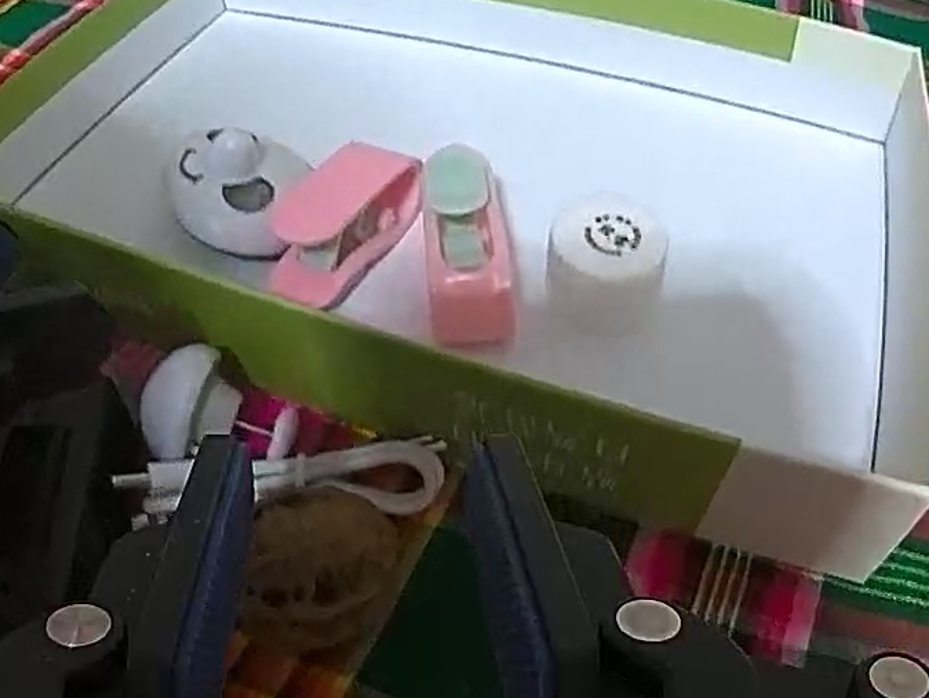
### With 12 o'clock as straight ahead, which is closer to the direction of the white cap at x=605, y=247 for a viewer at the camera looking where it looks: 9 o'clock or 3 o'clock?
3 o'clock

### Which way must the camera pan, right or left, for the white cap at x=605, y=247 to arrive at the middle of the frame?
right

